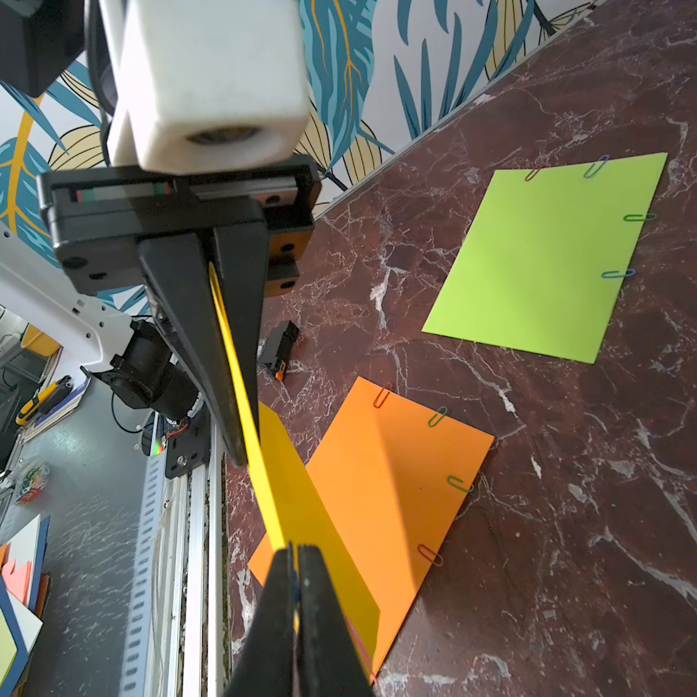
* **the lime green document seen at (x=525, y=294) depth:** 36.4 centimeters
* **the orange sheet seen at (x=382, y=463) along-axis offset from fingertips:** 21.3 centimeters
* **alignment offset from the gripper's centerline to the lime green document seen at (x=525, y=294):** right: 21.3 centimeters, down: 3.7 centimeters
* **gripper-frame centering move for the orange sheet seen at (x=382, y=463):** right: 7.9 centimeters, down: 16.4 centimeters
